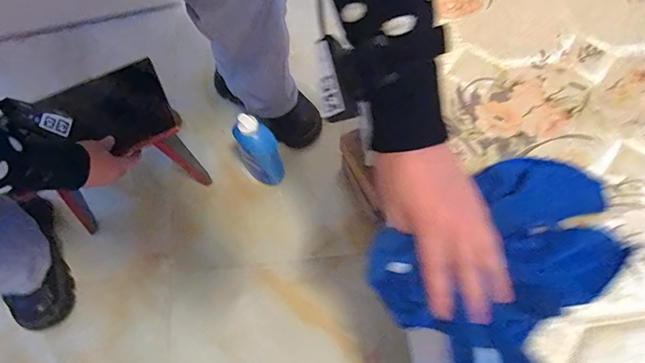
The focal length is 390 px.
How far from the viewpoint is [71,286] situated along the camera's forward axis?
0.703 m

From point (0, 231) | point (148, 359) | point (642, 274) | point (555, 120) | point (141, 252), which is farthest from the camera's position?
point (141, 252)

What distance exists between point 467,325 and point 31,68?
1.063 metres

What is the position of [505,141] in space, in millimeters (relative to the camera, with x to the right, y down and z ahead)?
(173, -38, 378)

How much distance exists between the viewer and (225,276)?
72.4 cm

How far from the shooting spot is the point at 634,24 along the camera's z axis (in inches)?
17.15

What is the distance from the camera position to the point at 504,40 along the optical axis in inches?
16.82

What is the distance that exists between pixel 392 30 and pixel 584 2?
308mm

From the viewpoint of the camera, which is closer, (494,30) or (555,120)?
(555,120)

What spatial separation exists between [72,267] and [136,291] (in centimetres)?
13.1

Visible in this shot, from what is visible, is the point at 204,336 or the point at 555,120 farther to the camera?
the point at 204,336

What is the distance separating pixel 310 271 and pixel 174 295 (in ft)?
0.855

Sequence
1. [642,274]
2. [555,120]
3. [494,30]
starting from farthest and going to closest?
[494,30]
[555,120]
[642,274]

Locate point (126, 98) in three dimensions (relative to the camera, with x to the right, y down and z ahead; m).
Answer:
(-0.325, -0.136, 0.634)

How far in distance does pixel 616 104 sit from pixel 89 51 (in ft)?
3.330

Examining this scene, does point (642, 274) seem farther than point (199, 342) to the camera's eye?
No

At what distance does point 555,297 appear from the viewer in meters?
0.317

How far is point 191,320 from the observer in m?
0.694

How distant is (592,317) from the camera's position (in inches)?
12.68

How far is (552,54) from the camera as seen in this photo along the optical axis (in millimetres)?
418

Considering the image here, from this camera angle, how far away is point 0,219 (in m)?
0.604

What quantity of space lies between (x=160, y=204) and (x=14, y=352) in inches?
14.45

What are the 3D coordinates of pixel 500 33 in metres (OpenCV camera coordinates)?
(0.189, -0.157, 0.430)
